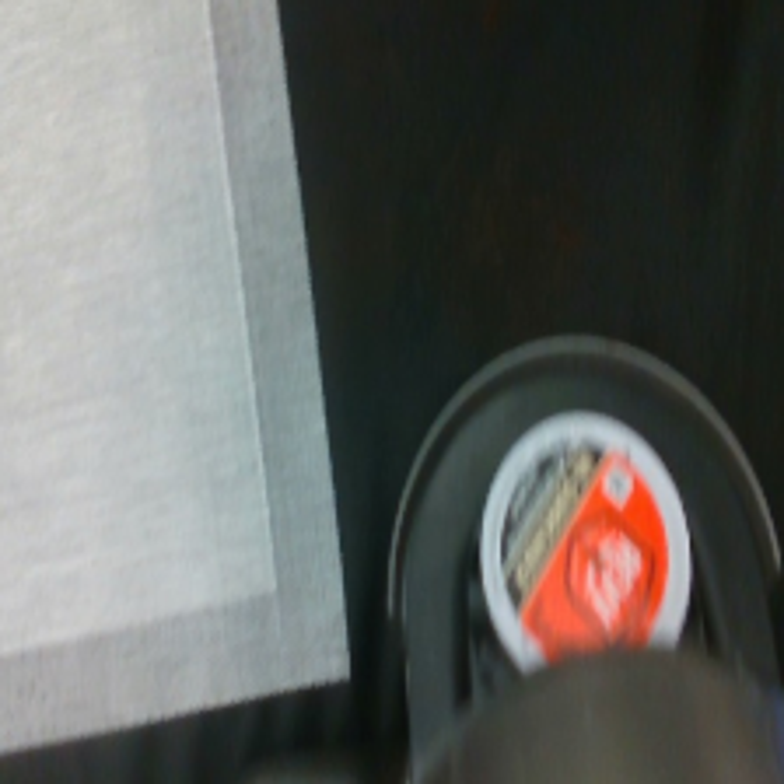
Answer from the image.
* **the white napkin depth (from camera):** 526 mm.
